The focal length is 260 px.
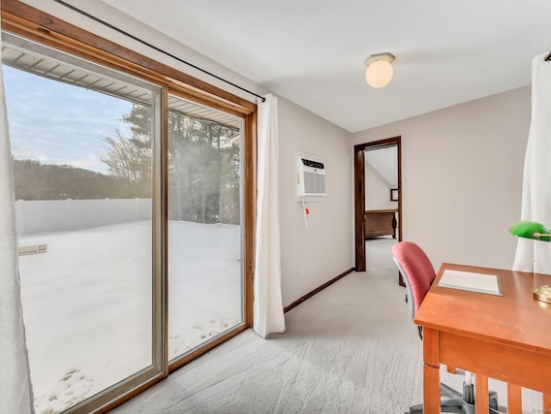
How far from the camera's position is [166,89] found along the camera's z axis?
179 cm

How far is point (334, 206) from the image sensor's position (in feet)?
12.7

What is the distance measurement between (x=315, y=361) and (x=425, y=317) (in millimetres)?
1198

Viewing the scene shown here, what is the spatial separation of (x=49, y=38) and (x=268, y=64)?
4.70 feet

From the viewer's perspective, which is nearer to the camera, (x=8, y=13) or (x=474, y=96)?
(x=8, y=13)

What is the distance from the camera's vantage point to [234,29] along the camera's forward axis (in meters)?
1.71

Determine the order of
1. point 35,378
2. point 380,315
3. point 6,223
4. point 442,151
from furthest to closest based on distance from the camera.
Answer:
point 442,151, point 380,315, point 35,378, point 6,223

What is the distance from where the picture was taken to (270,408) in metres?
1.53

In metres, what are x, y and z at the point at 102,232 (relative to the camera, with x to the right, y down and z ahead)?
(-1.05, 0.15, 1.55)

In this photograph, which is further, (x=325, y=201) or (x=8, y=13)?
(x=325, y=201)

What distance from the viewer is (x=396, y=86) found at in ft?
8.62

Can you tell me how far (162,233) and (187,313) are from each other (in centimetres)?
73

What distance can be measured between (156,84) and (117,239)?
1059 mm

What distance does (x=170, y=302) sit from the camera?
1.92 m

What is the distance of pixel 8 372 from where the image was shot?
102cm

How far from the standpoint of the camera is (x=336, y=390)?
1662mm

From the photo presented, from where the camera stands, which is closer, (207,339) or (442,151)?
(207,339)

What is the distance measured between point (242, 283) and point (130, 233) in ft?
3.89

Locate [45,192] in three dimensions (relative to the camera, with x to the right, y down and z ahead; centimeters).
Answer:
(-120, -8, 133)

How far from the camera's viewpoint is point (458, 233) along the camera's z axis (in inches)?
126

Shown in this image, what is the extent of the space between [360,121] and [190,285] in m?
3.16

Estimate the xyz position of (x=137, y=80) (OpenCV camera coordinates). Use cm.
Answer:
(-90, -82, 167)

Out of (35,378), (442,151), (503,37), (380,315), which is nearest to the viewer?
(35,378)
